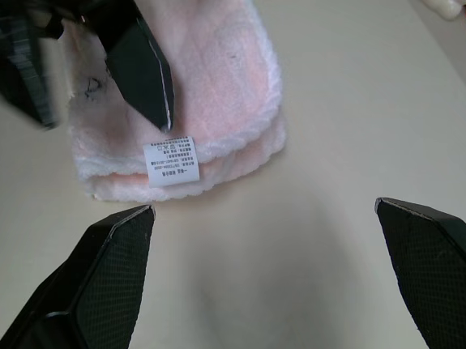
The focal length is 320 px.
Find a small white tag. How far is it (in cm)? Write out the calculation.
Position in the image: (172, 163)
Edge pixels: (147, 166), (196, 158)
Span in pixels = sqrt((196 - 147)**2 + (166 - 158)**2) = 50 px
Real span ~ 2.6 cm
Distance from the camera = focal length * real span / span in pixels = 320 * 2.6 / 50 = 16.6 cm
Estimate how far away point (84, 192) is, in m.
0.180
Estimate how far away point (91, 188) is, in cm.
18.0
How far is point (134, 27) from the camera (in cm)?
15.8
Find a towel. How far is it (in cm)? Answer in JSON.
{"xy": [217, 113], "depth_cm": 20.6}
